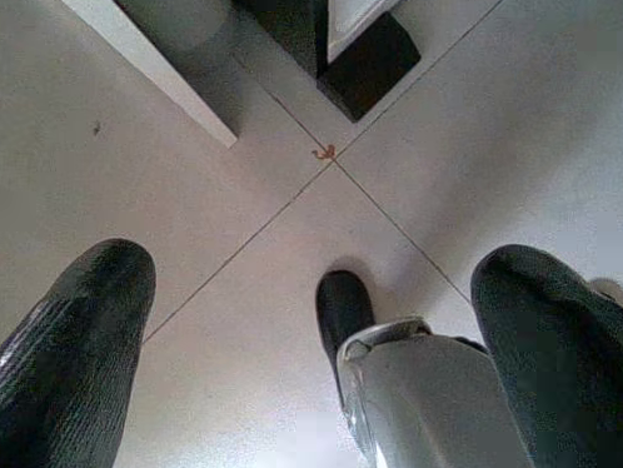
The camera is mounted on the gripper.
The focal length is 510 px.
is the floor at pixel 26,139 further away than 110 centimetres from cam -> No
How far is it from the point at 388,66 over to the floor at pixel 26,139, in centimetres? A rough figure will do. Reply in plain English. -> Estimated: 47 centimetres.
Distance from camera to the point at 513,70: does it exceed 30 centimetres? -> Yes
the point at 479,68 further than 27 centimetres from cam -> Yes
Depth of the point at 69,140 from the viewer, in centimetres? A rough figure will do. Reply in plain English. -> The camera is 64 centimetres from the point at 69,140.
Looking at this photo, what's the depth of the point at 388,66, in centimetres? A rough figure will do. Reply in plain English. -> 62 centimetres or so.
What is the distance between the camera and the point at 114,175, in centimetres? A rough figure will do. Reply in plain English. -> Estimated at 64 centimetres.
Calculate the distance from the point at 479,68 to the point at 174,294. (in centimetres) A rough figure will do. Reply in plain English. -> 47 centimetres
